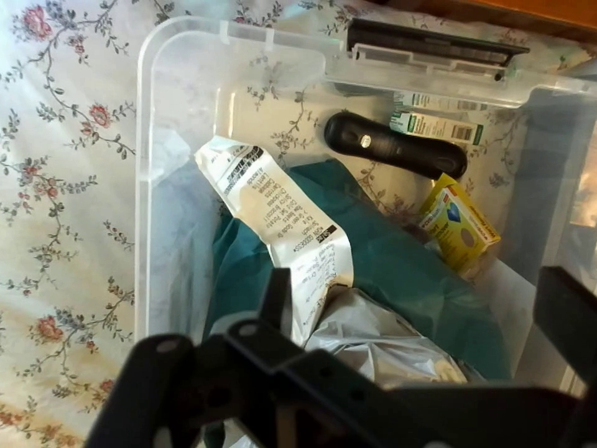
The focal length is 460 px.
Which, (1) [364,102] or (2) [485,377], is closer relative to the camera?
(2) [485,377]

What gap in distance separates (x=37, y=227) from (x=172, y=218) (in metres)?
0.278

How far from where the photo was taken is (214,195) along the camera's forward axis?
57.8 cm

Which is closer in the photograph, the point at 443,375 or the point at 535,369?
the point at 443,375

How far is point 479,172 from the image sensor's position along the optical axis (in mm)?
607

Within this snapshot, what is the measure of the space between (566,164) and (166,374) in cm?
52.3

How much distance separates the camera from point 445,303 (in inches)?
14.55

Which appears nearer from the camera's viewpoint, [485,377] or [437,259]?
[485,377]

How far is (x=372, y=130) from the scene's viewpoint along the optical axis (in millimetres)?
562

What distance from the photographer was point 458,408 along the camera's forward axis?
0.088 meters

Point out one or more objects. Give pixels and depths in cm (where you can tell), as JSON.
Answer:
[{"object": "black oblong case", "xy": [394, 146], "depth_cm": 56.5}, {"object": "yellow box", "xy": [458, 224], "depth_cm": 54.6}, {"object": "teal bag", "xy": [403, 261], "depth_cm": 37.2}, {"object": "clear container", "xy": [142, 186]}]

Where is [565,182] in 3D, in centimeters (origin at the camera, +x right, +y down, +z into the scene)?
(30.0, -4.7, 49.3)

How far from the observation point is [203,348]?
117 mm

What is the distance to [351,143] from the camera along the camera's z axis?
564 mm

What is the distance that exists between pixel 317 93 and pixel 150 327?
35.1 centimetres

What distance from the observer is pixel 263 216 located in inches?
16.35

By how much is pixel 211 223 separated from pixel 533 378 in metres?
0.401

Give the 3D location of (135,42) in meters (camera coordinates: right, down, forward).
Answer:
(-0.184, -0.207, 0.537)
